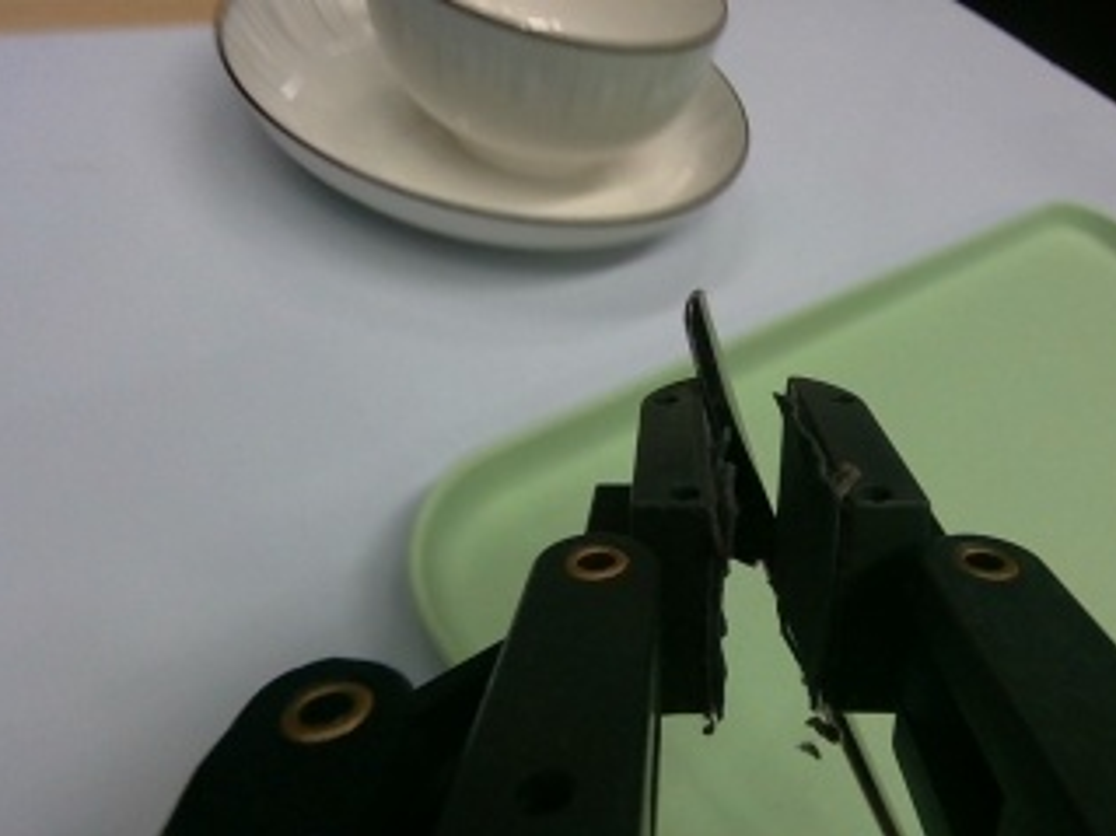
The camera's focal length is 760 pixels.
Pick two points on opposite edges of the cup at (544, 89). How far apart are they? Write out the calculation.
Physical size ~ 9.2 cm
Edge pixels: (404, 89), (697, 89)
Size in pixels = 697 - 404 = 293 px
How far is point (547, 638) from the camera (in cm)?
6.2
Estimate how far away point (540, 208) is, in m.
0.259
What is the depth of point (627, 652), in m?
0.060
